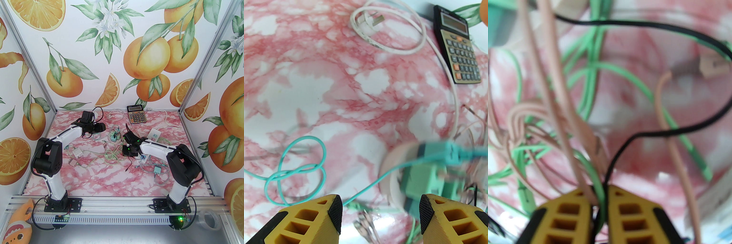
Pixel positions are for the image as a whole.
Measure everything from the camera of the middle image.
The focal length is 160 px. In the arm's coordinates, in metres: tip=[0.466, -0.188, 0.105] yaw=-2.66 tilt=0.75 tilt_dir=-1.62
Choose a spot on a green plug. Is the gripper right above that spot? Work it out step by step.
Green plug: at (447, 155)
Going straight down, the gripper lands at: (335, 173)
Gap right in the image ~ 0.085 m
Gap up in the image ~ 0.022 m
Image right, in the arm's axes = (cos(yaw), sin(yaw)) = (cos(-2.66), sin(-2.66)) = (-0.886, -0.463)
Image up, in the arm's axes = (-sin(yaw), cos(yaw)) = (0.463, -0.886)
Move = gap right * image right + gap up * image up = 0.085 * (-0.886, -0.463) + 0.022 * (0.463, -0.886) = (-0.065, -0.059) m
Target = tip + move = (0.466, -0.188) + (-0.065, -0.059) = (0.401, -0.247) m
Length of the move = sqrt((-0.065)**2 + (-0.059)**2) = 0.088 m
Lined up (within 0.02 m)? 0.088 >= 0.02, so no
